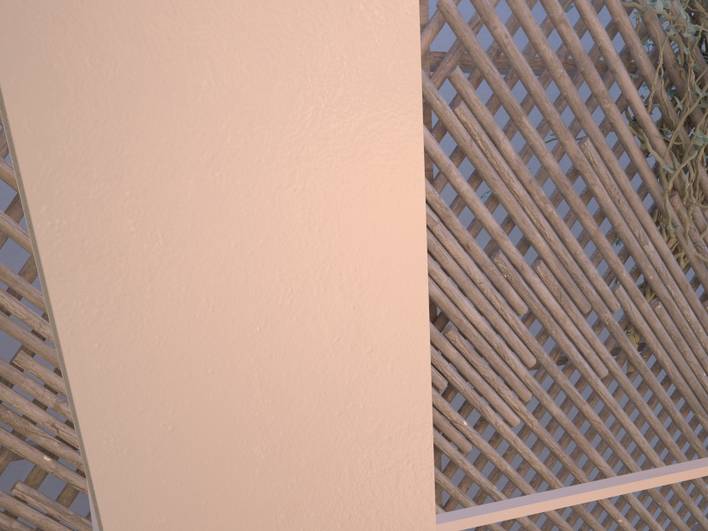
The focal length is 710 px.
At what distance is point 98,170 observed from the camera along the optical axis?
0.90 ft

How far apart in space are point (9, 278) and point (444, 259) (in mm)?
1032

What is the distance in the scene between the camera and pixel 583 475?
7.31 feet

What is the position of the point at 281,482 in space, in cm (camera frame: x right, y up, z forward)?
(-3, -9, 29)

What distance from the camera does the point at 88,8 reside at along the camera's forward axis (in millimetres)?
276

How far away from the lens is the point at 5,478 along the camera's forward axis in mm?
2928

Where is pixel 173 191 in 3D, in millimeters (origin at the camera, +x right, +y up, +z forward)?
(-64, 24, 283)

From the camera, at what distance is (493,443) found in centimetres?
213

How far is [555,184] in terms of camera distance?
7.11ft

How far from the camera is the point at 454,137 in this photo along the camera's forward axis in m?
2.01

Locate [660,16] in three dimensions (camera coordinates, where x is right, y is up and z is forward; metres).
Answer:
(0.93, 0.69, 2.60)

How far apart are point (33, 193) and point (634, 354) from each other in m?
2.29

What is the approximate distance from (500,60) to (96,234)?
6.67 feet

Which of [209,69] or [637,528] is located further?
[637,528]

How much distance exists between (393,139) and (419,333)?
73 millimetres

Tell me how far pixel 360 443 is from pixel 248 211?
0.10 metres

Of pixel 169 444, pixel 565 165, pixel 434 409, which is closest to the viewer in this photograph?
pixel 169 444

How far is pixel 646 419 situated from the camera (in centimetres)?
237

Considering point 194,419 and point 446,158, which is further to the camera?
point 446,158

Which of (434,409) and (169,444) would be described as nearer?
(169,444)

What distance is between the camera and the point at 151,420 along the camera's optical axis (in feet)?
0.90

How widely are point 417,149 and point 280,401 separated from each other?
0.11 metres

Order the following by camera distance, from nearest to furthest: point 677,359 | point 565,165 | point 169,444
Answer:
1. point 169,444
2. point 677,359
3. point 565,165
